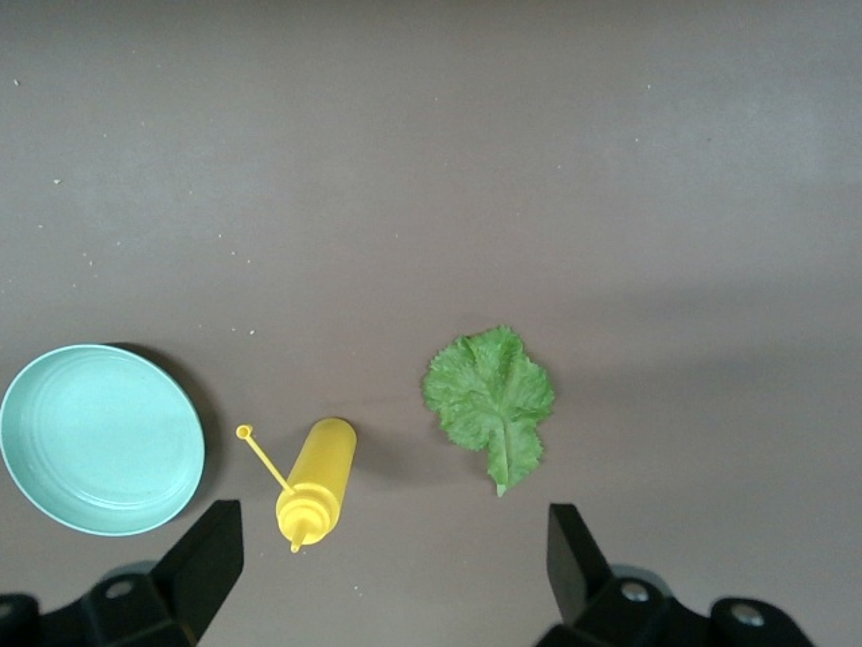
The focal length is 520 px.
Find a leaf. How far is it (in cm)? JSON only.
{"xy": [489, 394], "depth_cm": 50.4}
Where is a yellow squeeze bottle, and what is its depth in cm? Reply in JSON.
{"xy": [310, 502], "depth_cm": 37.7}
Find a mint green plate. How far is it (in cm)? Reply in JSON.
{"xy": [100, 432], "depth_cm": 52.1}
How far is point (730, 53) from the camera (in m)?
0.45
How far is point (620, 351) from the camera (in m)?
0.51
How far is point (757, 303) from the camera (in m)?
0.49
